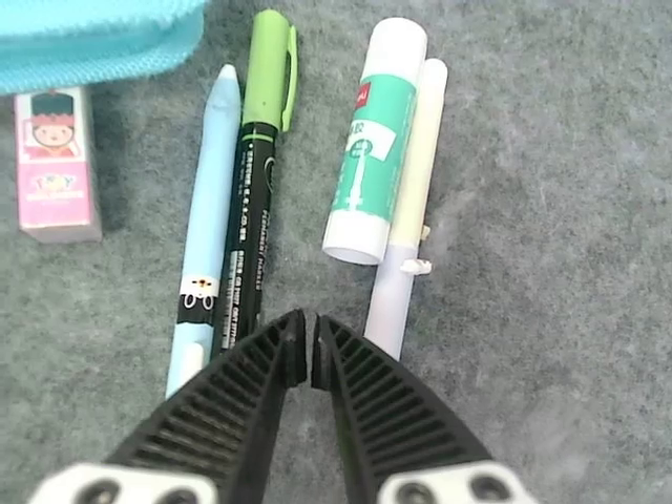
the spot at <591, 418> depth estimate:
17 cm
further back: the glue stick at pixel <372, 142> or the pink eraser at pixel <56, 162>:
the glue stick
the light blue pen at pixel <204, 219> depth from viewpoint:
14 cm
depth order the spot at <359, 217> vs the spot at <563, 433> - farther:
the spot at <563, 433>
the white pen at pixel <410, 204> depth estimate:
16 cm
the spot at <275, 309>-the spot at <163, 462> closer to camera:
the spot at <163, 462>
depth at the spot at <405, 298>:
15 cm
